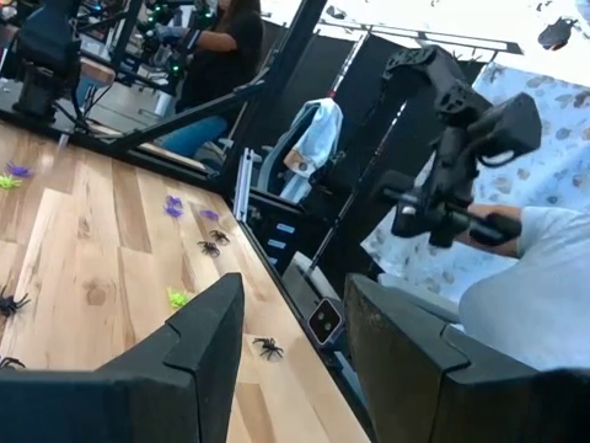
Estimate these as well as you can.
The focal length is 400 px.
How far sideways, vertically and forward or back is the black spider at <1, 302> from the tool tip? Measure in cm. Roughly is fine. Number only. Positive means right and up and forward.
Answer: [-22, -11, 18]
